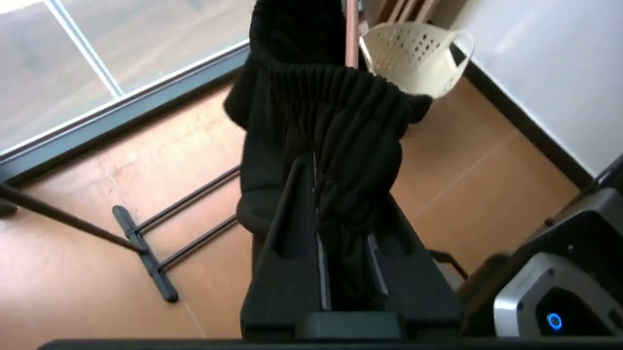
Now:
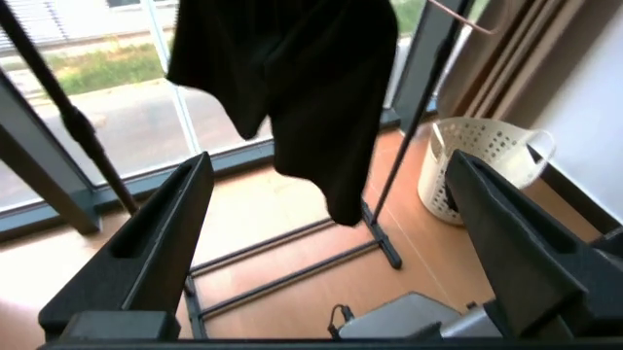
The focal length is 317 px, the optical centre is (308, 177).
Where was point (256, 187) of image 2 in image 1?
[184, 128]
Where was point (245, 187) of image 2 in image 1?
[172, 130]
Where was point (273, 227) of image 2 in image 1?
[212, 169]
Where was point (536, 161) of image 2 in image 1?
[458, 63]
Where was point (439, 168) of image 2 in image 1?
hidden
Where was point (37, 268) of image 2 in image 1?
out of view
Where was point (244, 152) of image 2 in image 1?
[164, 89]
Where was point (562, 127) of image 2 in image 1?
[481, 22]
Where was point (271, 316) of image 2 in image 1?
[229, 253]
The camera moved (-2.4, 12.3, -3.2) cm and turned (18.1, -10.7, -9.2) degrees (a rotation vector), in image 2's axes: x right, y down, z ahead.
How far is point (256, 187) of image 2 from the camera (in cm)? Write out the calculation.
In image 1: (184, 128)
Lens distortion: small
With the camera's turn undone = (184, 128) rotated by (-18.1, 10.7, 9.2) degrees = (250, 215)
Disparity in y = 215 - 187 = 28 px
Pixels from centre = 215 - 177 = 38 px
Depth = (focal length * move down - pixels from centre * move ahead) / disparity = (317 * 12.3 - 38 * (-3.2)) / 28 = (3899.1 - (-121.6)) / 28 = 4020.7 / 28 = 143.6 cm
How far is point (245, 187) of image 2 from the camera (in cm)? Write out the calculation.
In image 1: (172, 130)
Lens distortion: small
With the camera's turn undone = (172, 130) rotated by (-18.1, 10.7, 9.2) degrees = (239, 215)
Disparity in y = 215 - 187 = 28 px
Pixels from centre = 215 - 177 = 38 px
Depth = (focal length * move down - pixels from centre * move ahead) / disparity = (317 * 12.3 - 38 * (-3.2)) / 28 = (3899.1 - (-121.6)) / 28 = 4020.7 / 28 = 143.6 cm
